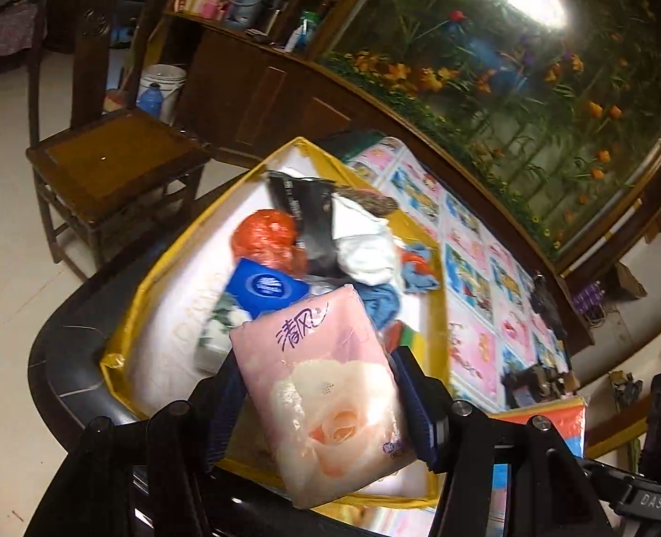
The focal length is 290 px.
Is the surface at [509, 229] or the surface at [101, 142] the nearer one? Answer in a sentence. That's the surface at [101, 142].
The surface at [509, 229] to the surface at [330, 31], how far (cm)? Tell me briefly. Approximately 138.9 cm.
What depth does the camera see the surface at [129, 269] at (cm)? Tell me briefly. About 17.5 cm.
